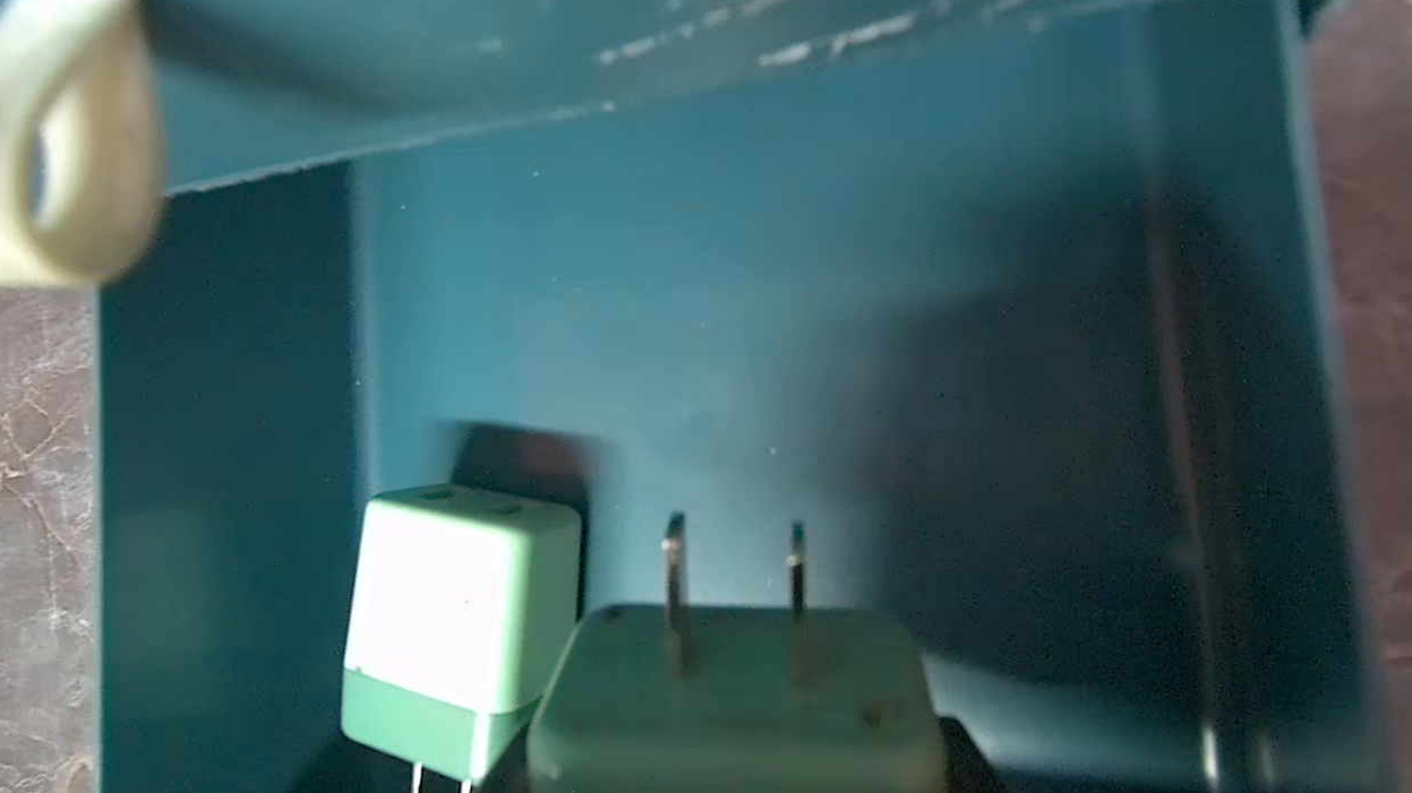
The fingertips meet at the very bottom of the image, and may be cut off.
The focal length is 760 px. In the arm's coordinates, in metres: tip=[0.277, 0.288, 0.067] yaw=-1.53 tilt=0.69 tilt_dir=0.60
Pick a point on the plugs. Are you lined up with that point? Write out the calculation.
Plugs: at (734, 785)
Spot straight below the gripper: (736, 769)
Offset right in the picture ≈ 0.009 m
Offset up in the picture ≈ 0.010 m (measured parallel to the ground, though from here the point appears below the landing spot)
Picture right, in the arm's axes = (cos(yaw), sin(yaw)) = (cos(-1.53), sin(-1.53)) = (0.041, -0.999)
Picture up, in the arm's axes = (-sin(yaw), cos(yaw)) = (0.999, 0.041)
Move = offset right × picture right + offset up × picture up = 0.009 × (0.041, -0.999) + 0.010 × (0.999, 0.041) = (0.010, -0.009) m
New position = tip + move = (0.277, 0.288) + (0.010, -0.009) = (0.287, 0.279) m
Distance to move = √(0.010² + (-0.009)²) = 0.013 m
Lined up (within 0.02 m)? 0.013 < 0.02, so yes
